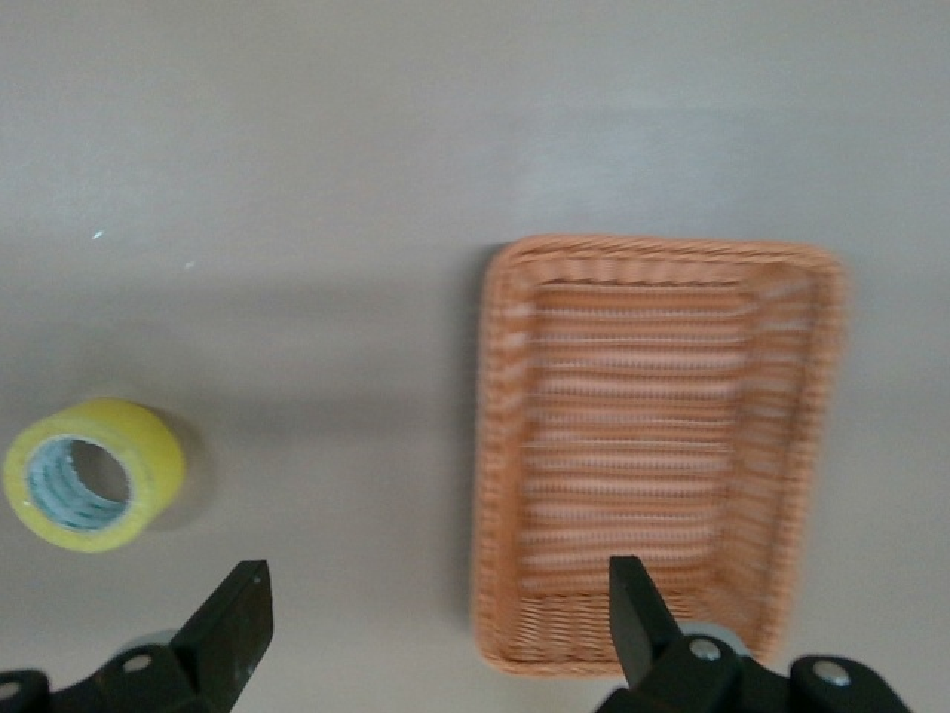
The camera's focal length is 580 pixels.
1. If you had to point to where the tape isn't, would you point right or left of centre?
right
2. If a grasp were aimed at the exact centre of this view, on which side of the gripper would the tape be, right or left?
left
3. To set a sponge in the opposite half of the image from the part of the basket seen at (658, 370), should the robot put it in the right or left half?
left
